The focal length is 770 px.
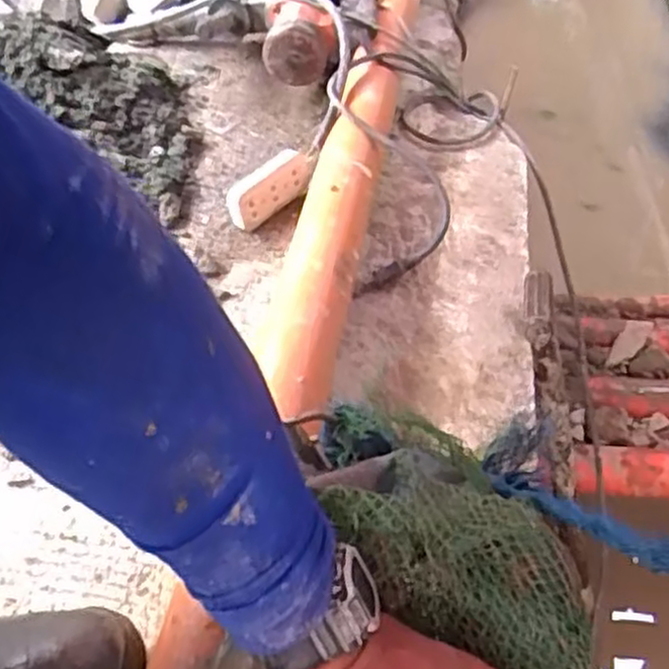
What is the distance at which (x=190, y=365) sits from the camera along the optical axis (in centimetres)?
31.2

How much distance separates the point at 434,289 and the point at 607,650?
3.235 ft

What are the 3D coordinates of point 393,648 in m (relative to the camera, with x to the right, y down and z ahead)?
(0.032, 0.167, 0.413)

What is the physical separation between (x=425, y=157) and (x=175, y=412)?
83.8cm

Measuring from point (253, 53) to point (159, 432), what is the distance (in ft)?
3.630

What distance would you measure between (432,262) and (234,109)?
0.428 metres

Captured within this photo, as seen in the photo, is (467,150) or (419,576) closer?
(419,576)

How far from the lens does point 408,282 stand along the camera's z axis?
0.913 metres

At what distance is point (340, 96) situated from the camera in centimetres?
101.9

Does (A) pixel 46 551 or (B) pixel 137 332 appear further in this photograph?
(A) pixel 46 551

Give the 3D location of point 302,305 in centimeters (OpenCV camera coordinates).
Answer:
(-3.1, -2.9, 76.2)

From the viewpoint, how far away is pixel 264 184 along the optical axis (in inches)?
36.72

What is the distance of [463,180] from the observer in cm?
105.5

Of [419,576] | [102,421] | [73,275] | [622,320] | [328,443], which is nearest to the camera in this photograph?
[73,275]

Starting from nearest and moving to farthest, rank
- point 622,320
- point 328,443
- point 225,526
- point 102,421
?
point 102,421, point 225,526, point 328,443, point 622,320

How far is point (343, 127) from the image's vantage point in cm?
96.8

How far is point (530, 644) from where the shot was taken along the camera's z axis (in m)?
0.434

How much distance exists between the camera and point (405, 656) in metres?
0.411

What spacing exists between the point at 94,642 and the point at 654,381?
0.944 metres

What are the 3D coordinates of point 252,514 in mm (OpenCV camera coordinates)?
(-37, 82, 354)

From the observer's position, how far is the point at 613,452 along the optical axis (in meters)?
1.113

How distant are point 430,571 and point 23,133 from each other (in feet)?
1.041

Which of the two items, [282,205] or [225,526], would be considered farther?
[282,205]
